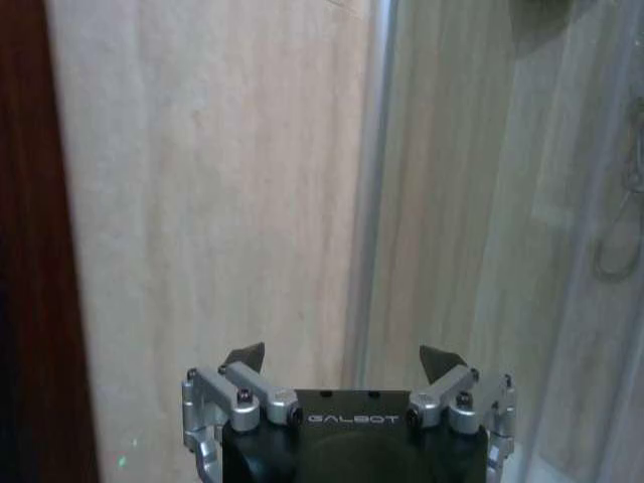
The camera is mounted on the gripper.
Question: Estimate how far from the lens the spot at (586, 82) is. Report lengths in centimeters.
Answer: 42.6 centimeters.

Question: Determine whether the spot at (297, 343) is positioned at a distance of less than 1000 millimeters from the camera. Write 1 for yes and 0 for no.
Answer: 1

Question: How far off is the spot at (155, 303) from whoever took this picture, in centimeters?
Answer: 43.2 centimeters.

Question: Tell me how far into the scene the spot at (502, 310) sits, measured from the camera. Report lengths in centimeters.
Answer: 51.6 centimeters.

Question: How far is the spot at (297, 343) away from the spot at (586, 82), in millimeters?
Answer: 543 millimeters.

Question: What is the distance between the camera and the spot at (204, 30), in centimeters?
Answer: 40.8 centimeters.

